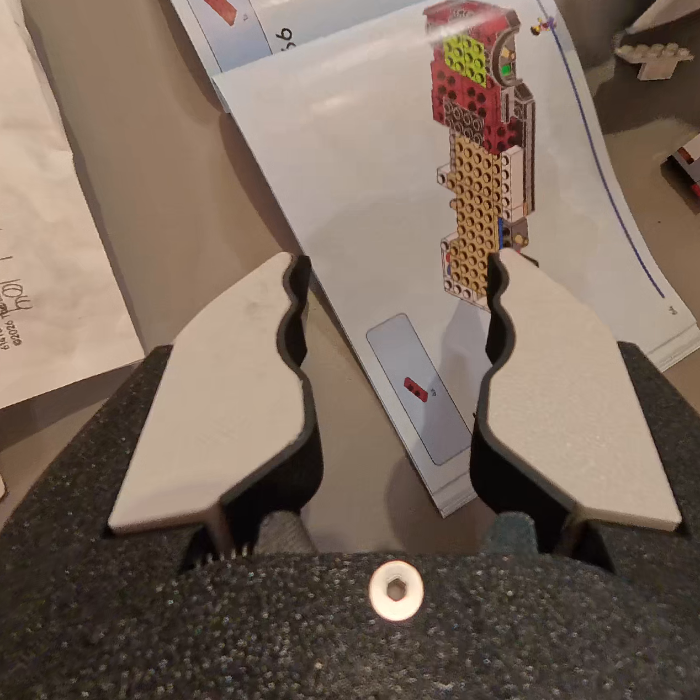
**Question:** How much distance separates the camera from the open instruction booklet seen at <374, 160> in mm? A rough figure will do.
**Answer:** Approximately 147 millimetres

**Question:** Camera-to-point at <92, 358> range in mm? A rough figure will do.
**Answer:** Approximately 149 millimetres

**Question:** Which is the far one, the point at <578, 456> or the point at <164, 165>?
**Answer:** The point at <164, 165>

**Question:** From this vantage point, how far off is the point at <458, 47> in mm? A rough figure will do.
**Answer:** Approximately 142 millimetres

**Question:** If you measured from the camera, would the point at <439, 540> or the point at <265, 564> be closer?
**Answer:** The point at <265, 564>

**Question:** What is the distance between the camera and the point at <74, 224> in mm? A rough figure will do.
**Answer:** Approximately 143 millimetres

**Question:** what is distance between the point at <578, 456> and the open instruction booklet seen at <374, 160>
(Unit: mm) A rough figure will do.
**Answer:** Approximately 118 millimetres

